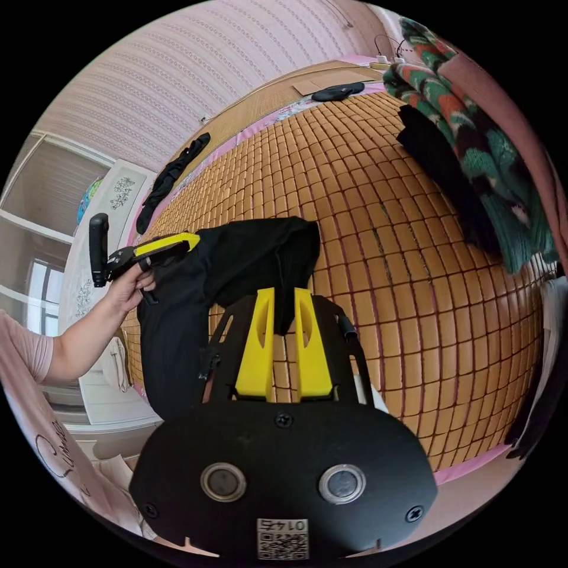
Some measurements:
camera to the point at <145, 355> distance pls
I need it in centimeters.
44.3 cm
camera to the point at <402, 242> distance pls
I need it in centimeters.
16.7 cm
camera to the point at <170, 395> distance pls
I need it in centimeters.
35.1 cm
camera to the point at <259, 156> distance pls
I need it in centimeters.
33.8 cm
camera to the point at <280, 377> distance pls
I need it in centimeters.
21.1 cm
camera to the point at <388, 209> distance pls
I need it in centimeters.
18.0 cm
